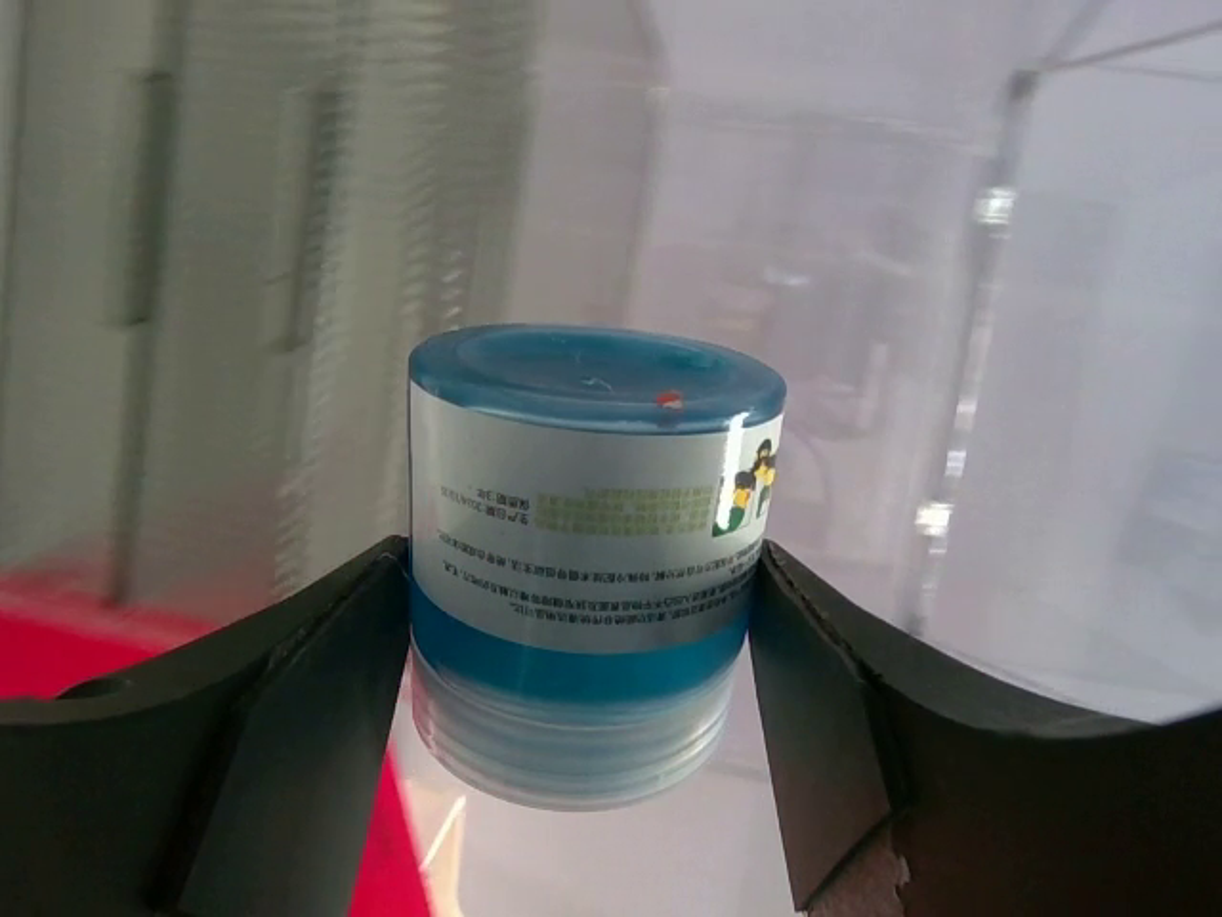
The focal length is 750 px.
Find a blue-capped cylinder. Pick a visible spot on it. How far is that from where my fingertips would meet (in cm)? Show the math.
Where the fingertips would meet: pixel (579, 553), depth ≈ 14.9 cm
Blue-capped cylinder: pixel (592, 480), depth ≈ 10.0 cm
Forward = object depth − fingertip depth = 10.0 − 14.9 = -4.9 cm
Right of the fingertips ≈ 0.4 cm
Down from the fingertips ≈ -1.5 cm
Distance = √(forward² + right² + down²) = √((-4.9)² + 0.4² + (-1.5)²) = 5.1 cm
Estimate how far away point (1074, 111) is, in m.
0.424
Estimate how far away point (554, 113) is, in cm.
34.5
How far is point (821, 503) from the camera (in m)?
0.505
